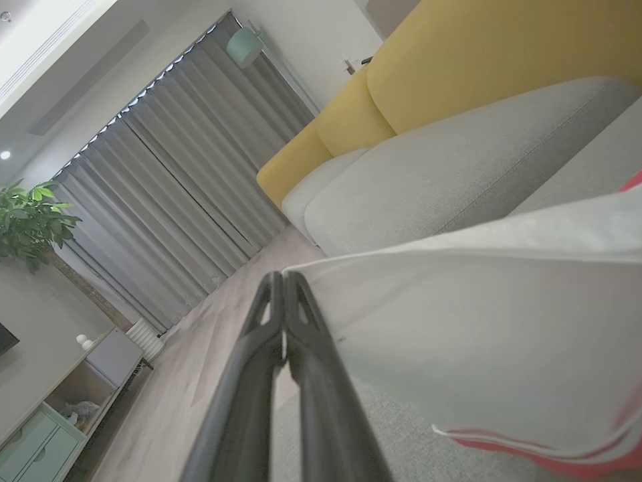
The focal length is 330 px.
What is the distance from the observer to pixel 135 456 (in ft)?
4.59

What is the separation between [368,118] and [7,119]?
2897 millimetres

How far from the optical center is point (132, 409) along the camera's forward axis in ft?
6.69

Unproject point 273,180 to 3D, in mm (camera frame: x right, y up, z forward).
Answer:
(-418, 533, 2867)

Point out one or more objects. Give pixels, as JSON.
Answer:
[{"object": "white cloth", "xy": [523, 335]}]

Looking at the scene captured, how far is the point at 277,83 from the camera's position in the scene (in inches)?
135.01

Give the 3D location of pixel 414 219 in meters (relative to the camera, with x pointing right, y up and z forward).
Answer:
(0.164, 0.037, 0.604)

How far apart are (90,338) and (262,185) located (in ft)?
6.66

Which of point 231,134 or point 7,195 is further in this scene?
point 231,134

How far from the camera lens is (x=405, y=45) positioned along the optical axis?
1.11 m

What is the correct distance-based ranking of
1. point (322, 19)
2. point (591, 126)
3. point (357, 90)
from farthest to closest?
1. point (322, 19)
2. point (357, 90)
3. point (591, 126)

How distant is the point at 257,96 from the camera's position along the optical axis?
3401mm

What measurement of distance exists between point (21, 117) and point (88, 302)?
1.74 meters

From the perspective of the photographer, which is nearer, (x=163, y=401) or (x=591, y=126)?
(x=591, y=126)

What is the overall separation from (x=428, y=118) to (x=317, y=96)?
1.99 m

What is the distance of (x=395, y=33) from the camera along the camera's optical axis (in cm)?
119.0

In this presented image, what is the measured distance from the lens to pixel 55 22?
2.28m

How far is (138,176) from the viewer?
10.711 ft
